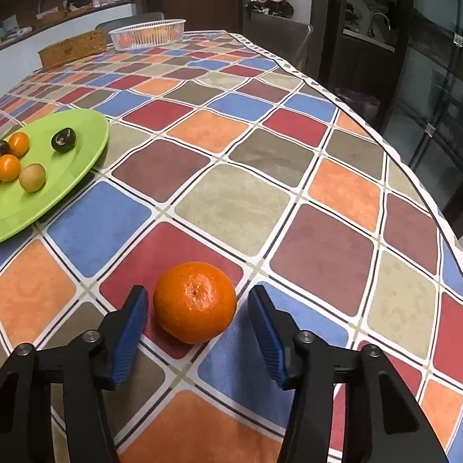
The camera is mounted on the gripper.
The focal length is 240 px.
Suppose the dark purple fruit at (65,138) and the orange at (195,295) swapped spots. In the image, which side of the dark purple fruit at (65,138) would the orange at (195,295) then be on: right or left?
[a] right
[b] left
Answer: b
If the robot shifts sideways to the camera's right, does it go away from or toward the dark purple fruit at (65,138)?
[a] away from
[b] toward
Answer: a
